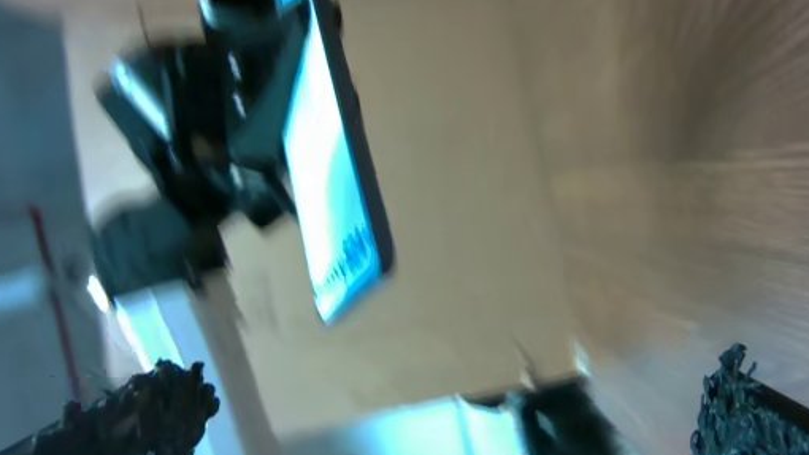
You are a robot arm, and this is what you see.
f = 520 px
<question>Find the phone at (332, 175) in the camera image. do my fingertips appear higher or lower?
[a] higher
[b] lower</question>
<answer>b</answer>
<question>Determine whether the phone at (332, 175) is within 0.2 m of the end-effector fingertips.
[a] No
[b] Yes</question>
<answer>b</answer>
